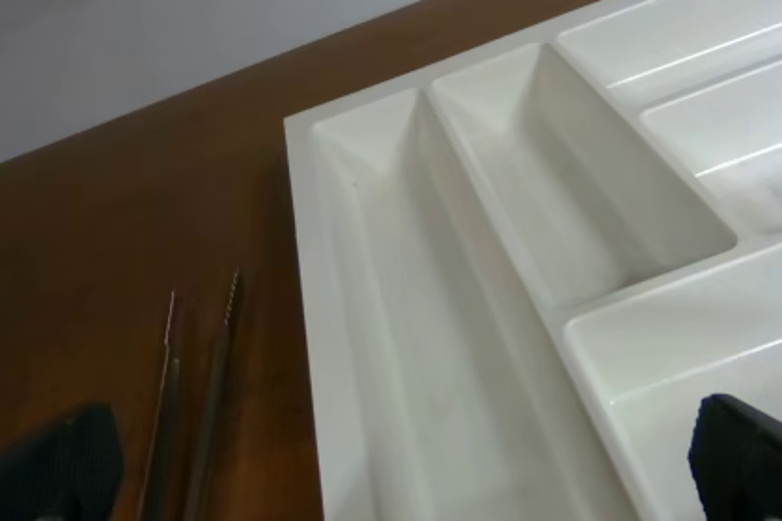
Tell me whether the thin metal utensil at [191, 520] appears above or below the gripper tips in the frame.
below
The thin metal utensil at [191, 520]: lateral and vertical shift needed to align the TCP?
left 9.4 cm and down 15.9 cm
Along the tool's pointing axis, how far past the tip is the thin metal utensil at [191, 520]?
10.5 cm
